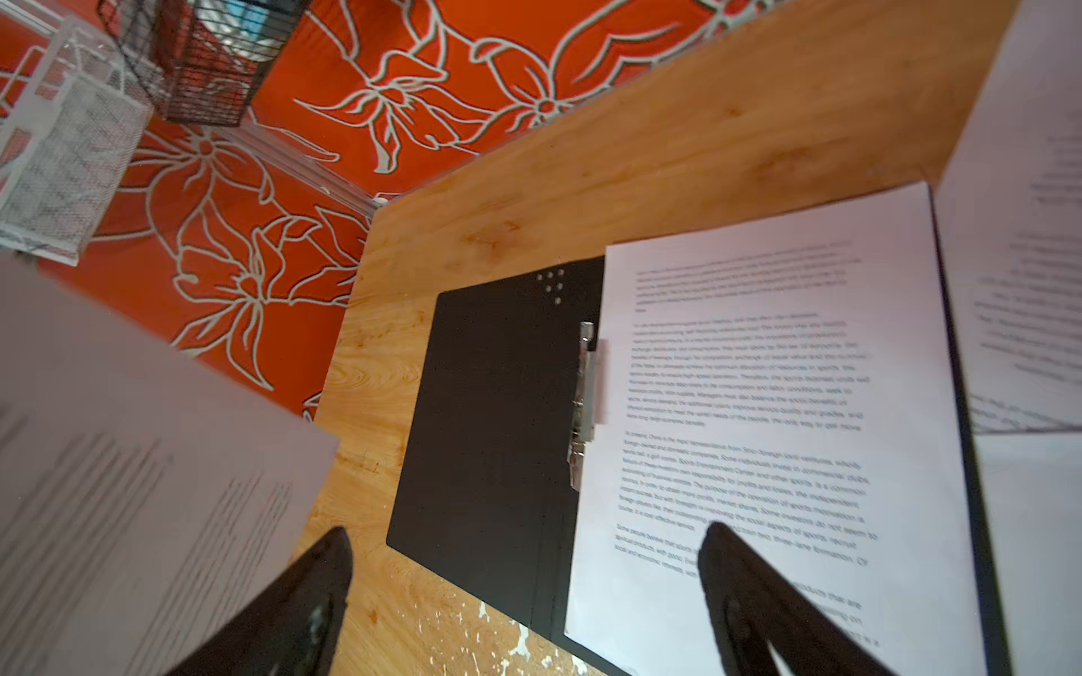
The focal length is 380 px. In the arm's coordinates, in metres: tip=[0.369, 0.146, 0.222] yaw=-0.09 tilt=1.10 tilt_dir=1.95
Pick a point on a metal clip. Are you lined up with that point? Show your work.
Metal clip: pixel (585, 397)
Where the gripper would land if it went straight down: (744, 529)
Offset right in the image ~ -0.100 m
Offset up in the image ~ 0.093 m
Image right, in the arm's axes = (cos(yaw), sin(yaw)) = (cos(-0.09), sin(-0.09)) = (0.996, -0.090)
Image up, in the arm's axes = (-sin(yaw), cos(yaw)) = (0.090, 0.996)
Move = offset right * image right + offset up * image up = -0.100 * (0.996, -0.090) + 0.093 * (0.090, 0.996) = (-0.091, 0.102) m
New position = tip + move = (0.369, 0.146) + (-0.091, 0.102) = (0.278, 0.248) m
Distance to move = sqrt((-0.091)**2 + 0.102**2) = 0.137 m
Lined up (within 0.02 m)? 0.137 >= 0.02, so no
